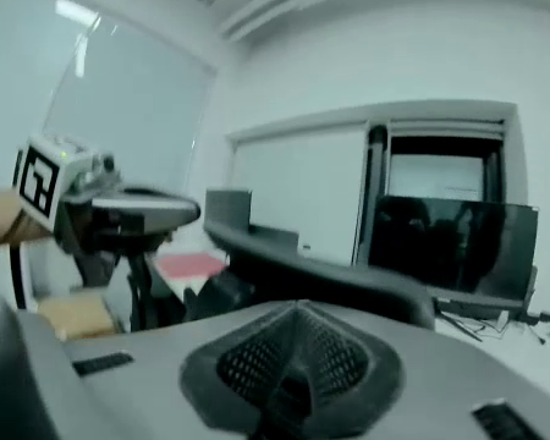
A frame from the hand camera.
Question: What distance separates point (466, 246) from the camera?
1: 1.5 feet
2: 0.9 feet
Answer: 1: 1.5 feet

Question: Along the viewing direction, how far away is point (313, 155)?
1: 4.1 feet
2: 2.0 feet
Answer: 1: 4.1 feet

Question: Estimate how far from the lens point (193, 227) is.
1: 2.5 feet
2: 5.4 feet
3: 1.1 feet
4: 11.9 feet
Answer: 2: 5.4 feet

Question: How much farther into the scene does point (276, 103) lie than point (435, 225)?
1: 1.7 feet
2: 6.8 feet
3: 4.2 feet
4: 2.7 feet
Answer: 4: 2.7 feet

Question: What's the camera's distance to point (190, 61)?
1: 4.3 feet
2: 1.0 feet
3: 2.0 feet
Answer: 1: 4.3 feet

